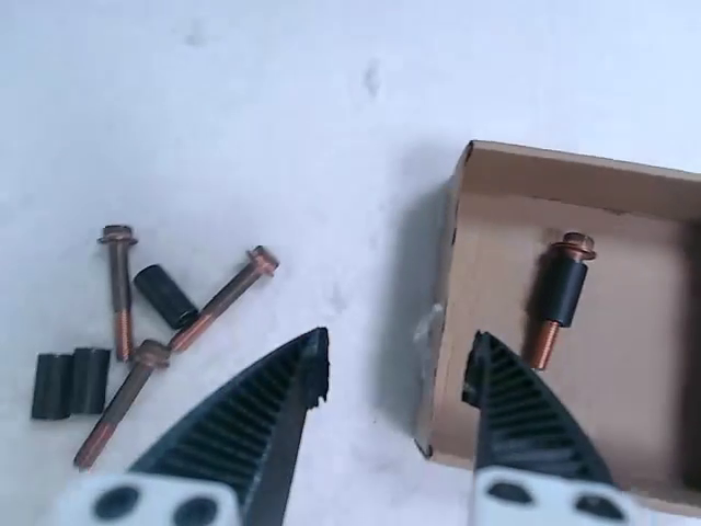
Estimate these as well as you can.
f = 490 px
Let me know whether the sleeve @ (164, 293) is farther from the camera than 6in.

yes

Let me check the distance from the sleeve @ (164, 293) to the bolts @ (117, 290).

about 1.1in

Depth-wise, the cardboard box @ (570, 169) or the point at (493, 78): which comes first?

the cardboard box @ (570, 169)

Compute the depth of the point at (216, 92) in camera coordinates.

about 11.4in

Tell me how far it is between the cardboard box @ (570, 169) and the point at (180, 438).

about 8.3in

What's the 3D distance the point at (391, 61) to the point at (216, 92)?

about 4.1in

How much distance separates the camera from the bolts @ (117, 290)?

about 10.4in

Compute the depth of the point at (99, 288) in camera coordinates.

about 10.7in

